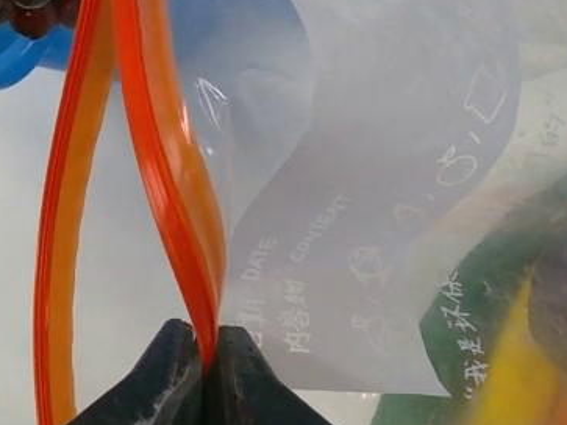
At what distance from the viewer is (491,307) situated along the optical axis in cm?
32.2

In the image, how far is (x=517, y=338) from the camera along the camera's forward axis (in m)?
0.319

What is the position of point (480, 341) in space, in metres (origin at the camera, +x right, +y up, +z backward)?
(0.090, -0.060, -0.319)

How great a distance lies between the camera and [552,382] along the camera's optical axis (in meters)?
0.314

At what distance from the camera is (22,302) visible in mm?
480

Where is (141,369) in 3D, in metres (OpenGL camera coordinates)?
(-0.025, -0.027, -0.113)

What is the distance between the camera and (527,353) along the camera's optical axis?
318 mm

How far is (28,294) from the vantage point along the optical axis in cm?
48.8

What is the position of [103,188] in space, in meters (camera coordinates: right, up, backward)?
(-0.124, 0.017, -0.455)

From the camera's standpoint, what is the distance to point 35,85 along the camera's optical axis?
50.9 centimetres

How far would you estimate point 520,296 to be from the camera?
32.2 cm

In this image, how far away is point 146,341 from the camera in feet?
1.370
